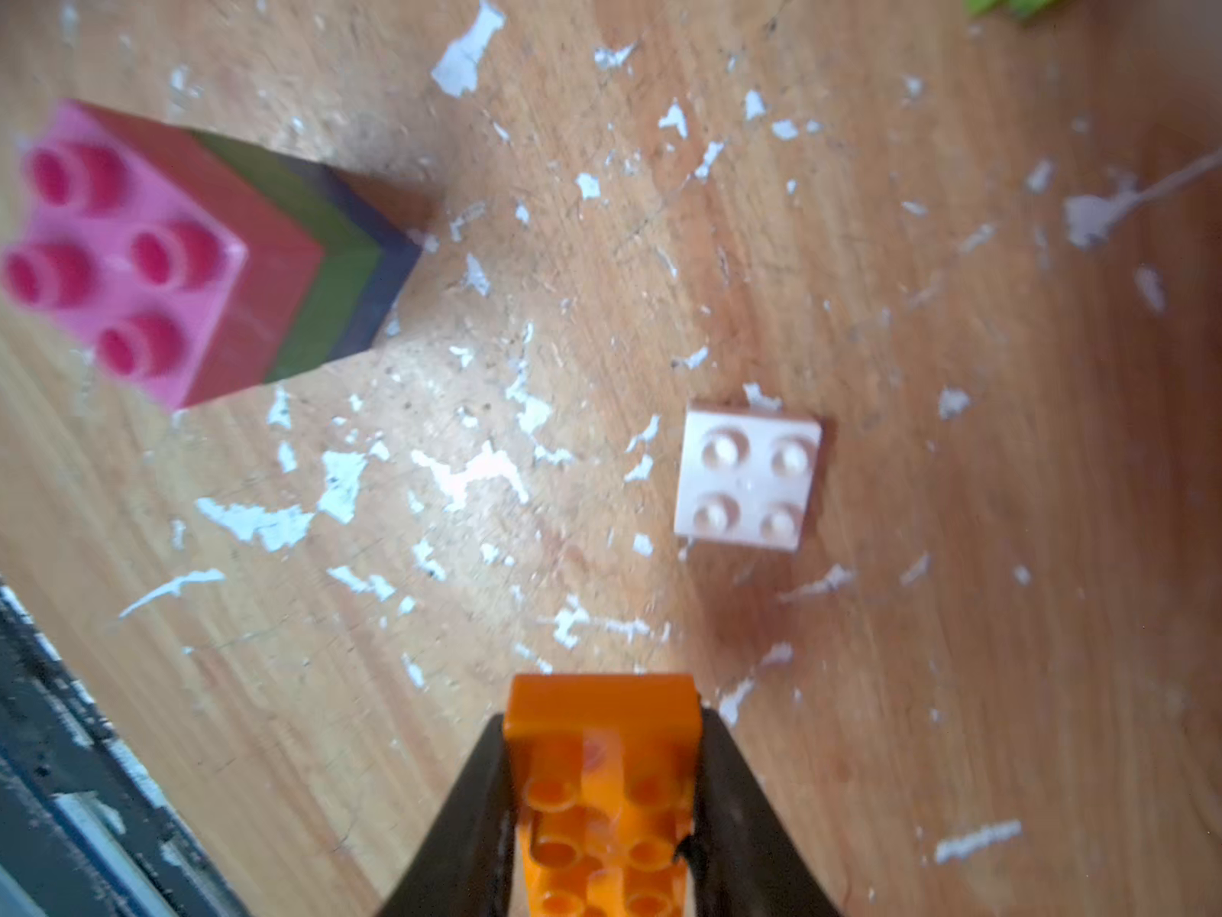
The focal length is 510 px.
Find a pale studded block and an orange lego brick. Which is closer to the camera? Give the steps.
Pale studded block: at (749, 453), depth: about 12.5 cm
Orange lego brick: at (601, 737), depth: about 8.1 cm
Depths: 8.1 < 12.5
Closer to the camera: orange lego brick
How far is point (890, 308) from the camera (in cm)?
12.2
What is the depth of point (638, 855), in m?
0.084
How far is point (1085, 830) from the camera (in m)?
0.159
